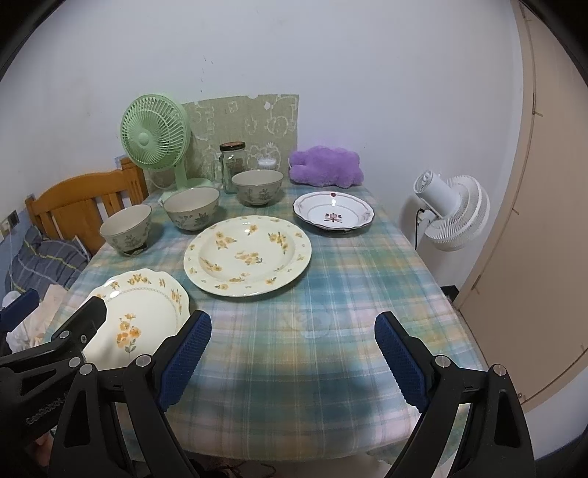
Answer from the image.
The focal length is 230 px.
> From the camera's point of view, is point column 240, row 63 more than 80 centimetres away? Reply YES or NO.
NO
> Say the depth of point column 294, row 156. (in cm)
approx. 65.2 centimetres
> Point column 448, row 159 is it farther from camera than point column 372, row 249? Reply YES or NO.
YES
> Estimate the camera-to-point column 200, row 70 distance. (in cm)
approx. 48.5 centimetres
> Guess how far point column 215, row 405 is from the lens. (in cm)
approx. 18.9 centimetres
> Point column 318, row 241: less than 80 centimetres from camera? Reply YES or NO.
YES
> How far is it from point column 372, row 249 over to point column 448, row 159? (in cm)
approx. 65.5 centimetres
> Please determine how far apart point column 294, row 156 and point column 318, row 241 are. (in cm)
approx. 35.1 centimetres
